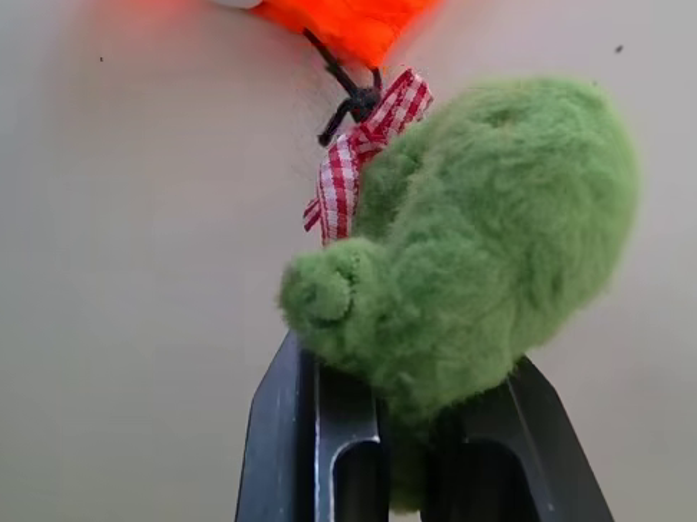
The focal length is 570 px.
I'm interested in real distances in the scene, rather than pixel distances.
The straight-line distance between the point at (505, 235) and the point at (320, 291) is two centimetres.
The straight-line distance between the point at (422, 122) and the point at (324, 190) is two centimetres.
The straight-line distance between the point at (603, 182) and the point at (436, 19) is fifteen centimetres.
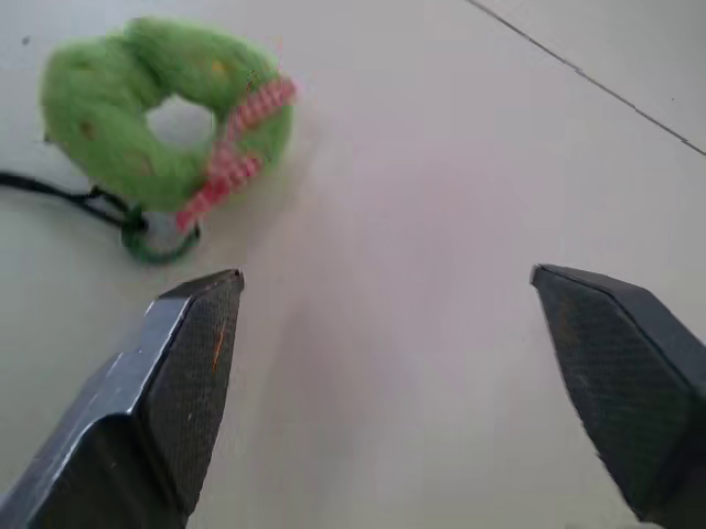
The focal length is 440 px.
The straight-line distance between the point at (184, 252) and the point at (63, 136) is five centimetres.
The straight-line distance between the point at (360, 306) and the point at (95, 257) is eight centimetres.
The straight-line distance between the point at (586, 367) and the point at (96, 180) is thirteen centimetres.
